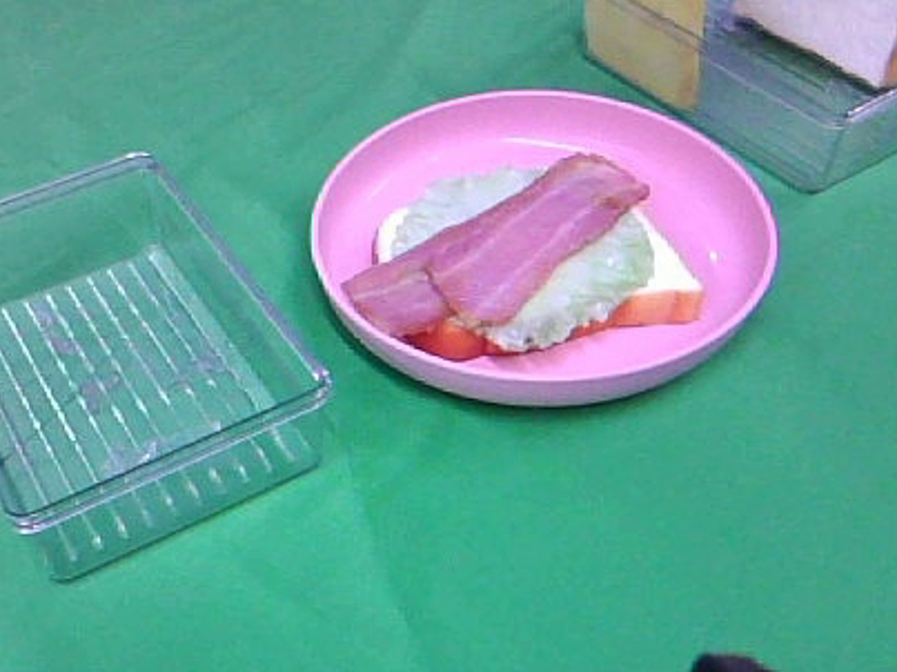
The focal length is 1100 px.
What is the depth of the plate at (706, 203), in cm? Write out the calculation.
Physical size ~ 20.7 cm
Opposite edges: (312, 248), (775, 248)
Apparent size = 775 - 312 = 463 px
Distance = focal length * physical size / apparent size = 1100 * 20.7 / 463 = 49.2 cm
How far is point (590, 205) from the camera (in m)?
0.51
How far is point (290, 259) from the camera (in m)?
0.55
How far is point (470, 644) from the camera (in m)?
0.41
